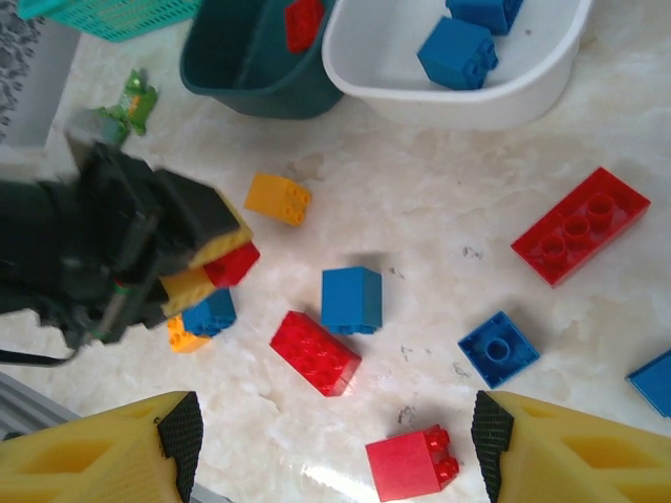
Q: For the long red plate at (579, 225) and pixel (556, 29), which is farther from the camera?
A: Pixel (556, 29).
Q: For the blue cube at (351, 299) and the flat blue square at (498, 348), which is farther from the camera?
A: The blue cube.
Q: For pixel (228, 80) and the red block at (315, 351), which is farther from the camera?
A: Pixel (228, 80).
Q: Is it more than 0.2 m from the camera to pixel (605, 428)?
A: No.
